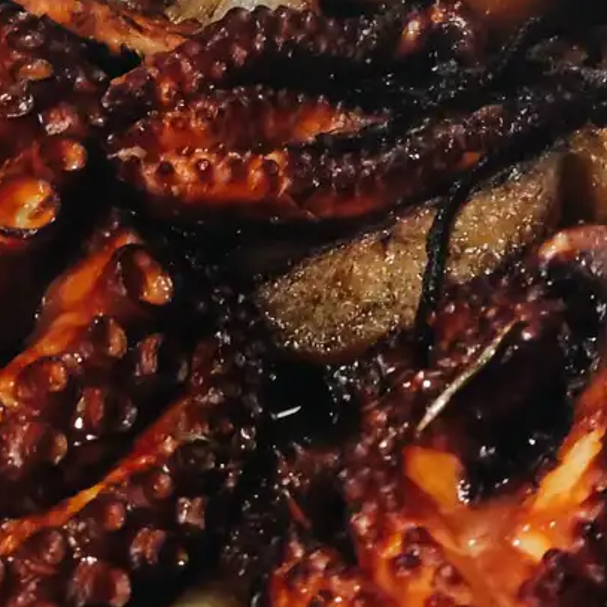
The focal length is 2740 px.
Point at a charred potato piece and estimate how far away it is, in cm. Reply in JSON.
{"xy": [397, 264], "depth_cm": 42.7}
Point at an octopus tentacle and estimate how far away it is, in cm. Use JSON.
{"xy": [20, 577], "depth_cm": 37.6}
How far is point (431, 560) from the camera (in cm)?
36.7
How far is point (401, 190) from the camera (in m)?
0.43
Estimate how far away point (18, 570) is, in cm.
37.7
